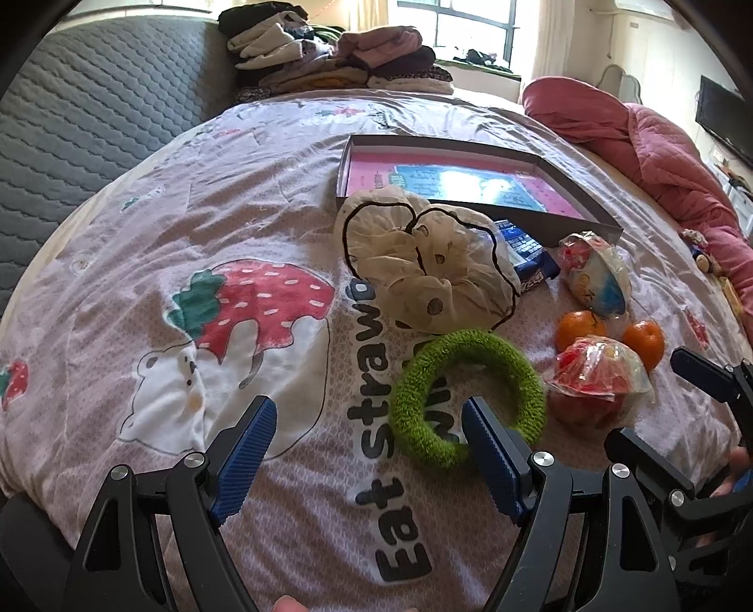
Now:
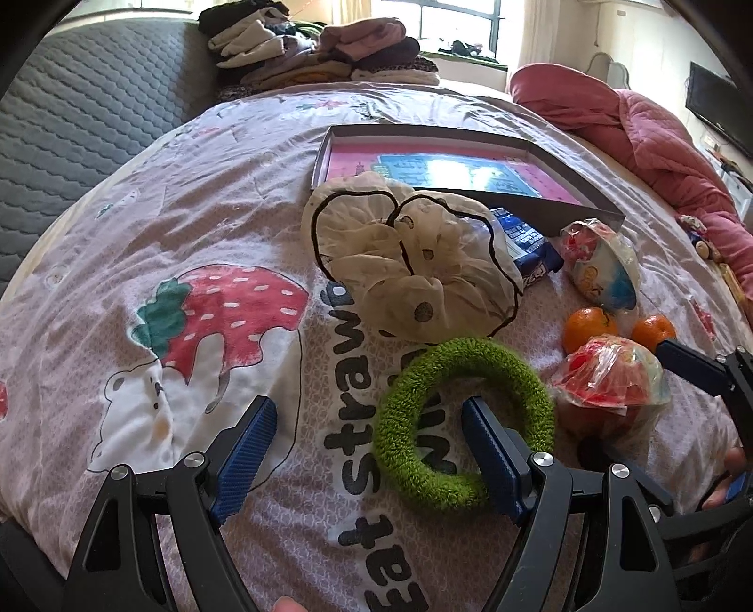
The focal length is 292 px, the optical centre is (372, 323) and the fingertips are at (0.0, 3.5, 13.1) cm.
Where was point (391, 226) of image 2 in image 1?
[409, 233]
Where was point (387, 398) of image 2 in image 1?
[402, 376]
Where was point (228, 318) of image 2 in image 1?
[262, 307]
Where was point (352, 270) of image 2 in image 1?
[375, 269]
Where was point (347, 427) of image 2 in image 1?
[366, 401]
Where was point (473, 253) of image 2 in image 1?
[479, 260]
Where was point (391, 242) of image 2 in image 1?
[408, 247]
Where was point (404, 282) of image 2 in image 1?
[419, 281]
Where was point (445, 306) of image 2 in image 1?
[453, 303]
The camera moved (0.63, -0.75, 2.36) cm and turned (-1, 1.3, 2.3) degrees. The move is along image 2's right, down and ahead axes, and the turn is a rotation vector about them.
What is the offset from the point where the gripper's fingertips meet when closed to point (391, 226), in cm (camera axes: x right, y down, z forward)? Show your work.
In image 1: (409, 233)
Lens distortion: small
Corrected for the turn = (409, 233) rotated by (1, -1.3, -2.3) degrees = (399, 226)
Shift in x = 399 − 391 = 8 px, too small to triangulate
Depth by eye ≈ 13.8 cm
Right of the camera ≈ 0.9 cm
Down from the camera ≈ -4.8 cm
Offset = (right, down, depth) − fingertips = (0.9, -4.8, 13.8) − (0.0, 3.5, 13.1) = (0.9, -8.3, 0.7) cm
Between the fingers? no
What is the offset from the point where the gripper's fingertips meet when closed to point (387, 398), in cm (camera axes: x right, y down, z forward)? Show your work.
In image 1: (402, 376)
Lens distortion: small
Corrected for the turn = (402, 376) rotated by (1, -1.3, -2.3) degrees = (397, 370)
Shift in y = 370 − 398 = -28 px
Pixels from centre = 370 − 323 = 47 px
Depth = (focal length × move down − pixels from centre × move ahead) ÷ shift = (292 × (-0.75) − 47 × 2.36) ÷ (-28) = (-219 − 110.92) ÷ (-28) = -329.92 ÷ (-28) = 11.8 cm
Right of the camera = (x − centre x) × depth ÷ focal length = (387 − 372) × 11.8 ÷ 292 = 0.6 cm
Down from the camera = (y − centre y) × depth ÷ focal length = (398 − 323) × 11.8 ÷ 292 = 3.0 cm
Offset = (right, down, depth) − fingertips = (0.6, 3.0, 11.8) − (0.0, 3.5, 13.1) = (0.6, -0.5, -1.3) cm
Between the fingers? yes
